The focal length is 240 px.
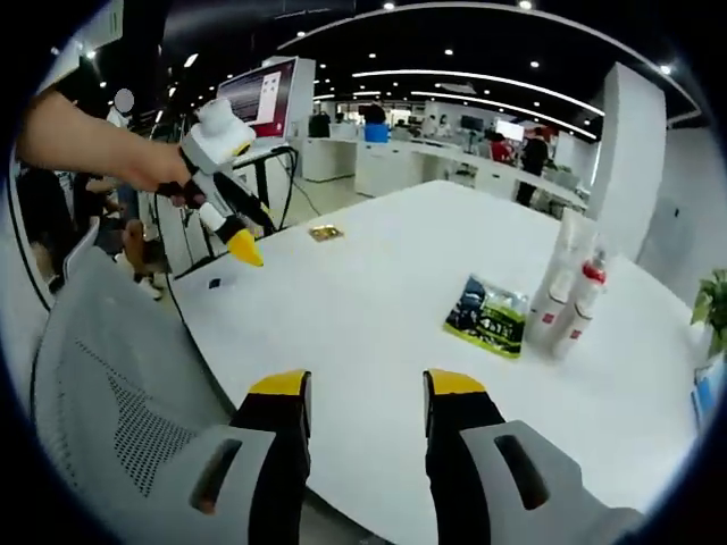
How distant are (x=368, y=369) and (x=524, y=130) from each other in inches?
216.98

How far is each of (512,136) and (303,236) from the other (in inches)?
204.76

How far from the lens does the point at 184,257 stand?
59.15 inches

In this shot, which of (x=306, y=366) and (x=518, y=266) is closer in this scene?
(x=306, y=366)

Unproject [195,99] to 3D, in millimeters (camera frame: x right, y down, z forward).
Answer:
(-3907, -3885, 3416)

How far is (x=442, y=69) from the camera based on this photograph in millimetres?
3615

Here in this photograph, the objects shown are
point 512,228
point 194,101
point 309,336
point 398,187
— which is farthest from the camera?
point 194,101

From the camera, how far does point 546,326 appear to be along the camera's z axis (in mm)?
244

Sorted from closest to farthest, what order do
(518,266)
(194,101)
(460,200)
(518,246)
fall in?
(518,266) < (518,246) < (460,200) < (194,101)

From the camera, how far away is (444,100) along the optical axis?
4887 millimetres

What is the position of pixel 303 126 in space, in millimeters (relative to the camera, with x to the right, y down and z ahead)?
(-1061, -2426, 3513)

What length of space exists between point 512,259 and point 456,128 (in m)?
5.965

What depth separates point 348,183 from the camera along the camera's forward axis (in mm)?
3677

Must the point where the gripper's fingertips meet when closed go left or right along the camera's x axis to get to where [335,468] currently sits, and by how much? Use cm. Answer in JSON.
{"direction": "left", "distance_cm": 3.8}

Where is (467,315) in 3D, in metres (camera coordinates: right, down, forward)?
(0.149, 0.069, 0.326)

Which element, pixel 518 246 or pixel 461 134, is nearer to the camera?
pixel 518 246

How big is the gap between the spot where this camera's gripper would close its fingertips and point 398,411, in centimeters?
12.4

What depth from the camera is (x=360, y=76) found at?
15.051 ft

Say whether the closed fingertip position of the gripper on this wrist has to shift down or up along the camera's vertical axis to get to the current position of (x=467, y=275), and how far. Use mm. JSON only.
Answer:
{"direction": "up", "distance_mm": 42}

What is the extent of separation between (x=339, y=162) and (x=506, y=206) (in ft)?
11.121

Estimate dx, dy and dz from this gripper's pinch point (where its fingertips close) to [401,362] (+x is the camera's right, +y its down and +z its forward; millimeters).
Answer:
(30, 55, 135)

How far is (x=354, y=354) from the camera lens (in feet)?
0.884

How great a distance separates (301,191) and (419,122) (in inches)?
154.23

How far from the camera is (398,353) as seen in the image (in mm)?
273

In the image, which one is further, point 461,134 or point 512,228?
point 461,134

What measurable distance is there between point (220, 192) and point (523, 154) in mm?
4570

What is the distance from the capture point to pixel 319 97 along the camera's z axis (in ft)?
15.539
